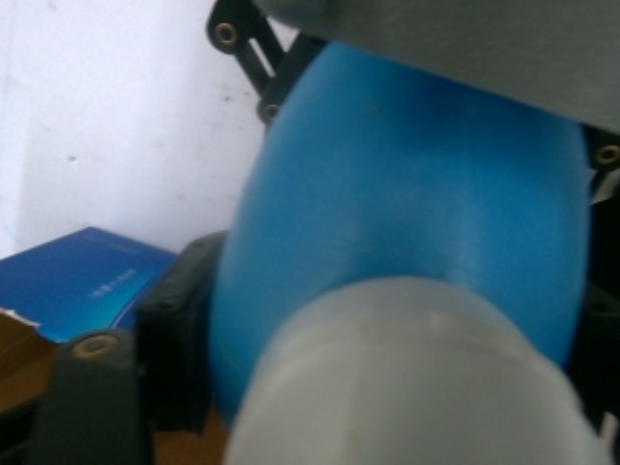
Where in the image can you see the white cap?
[409,378]

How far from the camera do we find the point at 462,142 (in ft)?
0.22

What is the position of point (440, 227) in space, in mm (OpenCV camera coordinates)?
(21, -1, 68)

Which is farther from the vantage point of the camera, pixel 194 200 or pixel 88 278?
pixel 194 200

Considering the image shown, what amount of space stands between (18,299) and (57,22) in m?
0.23

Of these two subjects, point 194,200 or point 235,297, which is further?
point 194,200

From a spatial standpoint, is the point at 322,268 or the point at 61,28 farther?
the point at 61,28

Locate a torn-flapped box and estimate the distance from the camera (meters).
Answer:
(51, 291), 0.267 meters

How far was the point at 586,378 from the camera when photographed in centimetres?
7.8

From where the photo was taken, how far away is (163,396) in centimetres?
7.8

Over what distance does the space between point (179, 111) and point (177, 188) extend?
0.07 m

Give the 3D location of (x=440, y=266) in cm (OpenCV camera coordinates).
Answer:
(2.1, 0.5, 6.7)

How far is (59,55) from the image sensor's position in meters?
0.35

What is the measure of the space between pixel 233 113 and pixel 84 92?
5.02 inches

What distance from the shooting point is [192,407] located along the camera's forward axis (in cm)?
7.9

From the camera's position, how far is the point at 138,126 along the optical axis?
35.8cm

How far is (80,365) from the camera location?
0.07 meters

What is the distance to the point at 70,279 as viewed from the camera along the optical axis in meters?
0.29
